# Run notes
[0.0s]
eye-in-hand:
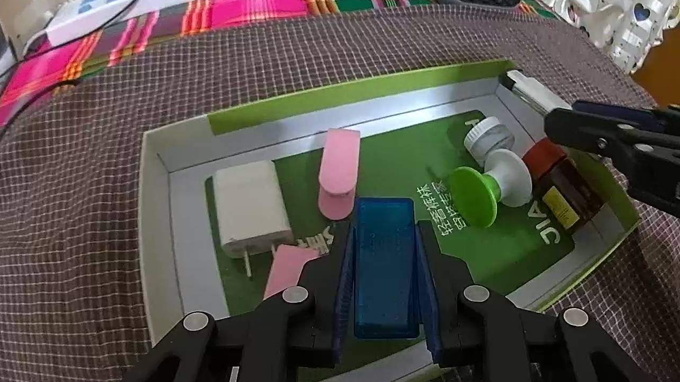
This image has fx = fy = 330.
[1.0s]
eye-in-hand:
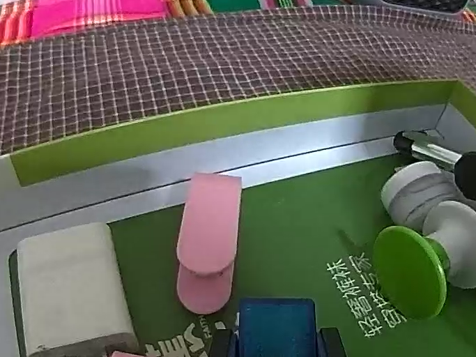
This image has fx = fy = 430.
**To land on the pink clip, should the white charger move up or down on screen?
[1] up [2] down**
1

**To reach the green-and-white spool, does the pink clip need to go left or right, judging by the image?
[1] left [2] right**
2

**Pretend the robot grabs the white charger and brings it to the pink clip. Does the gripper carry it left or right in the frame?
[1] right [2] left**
1

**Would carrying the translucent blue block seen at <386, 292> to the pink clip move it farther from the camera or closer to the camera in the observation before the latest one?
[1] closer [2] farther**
2

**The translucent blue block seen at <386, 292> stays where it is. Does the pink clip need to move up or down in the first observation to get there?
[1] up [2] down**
2

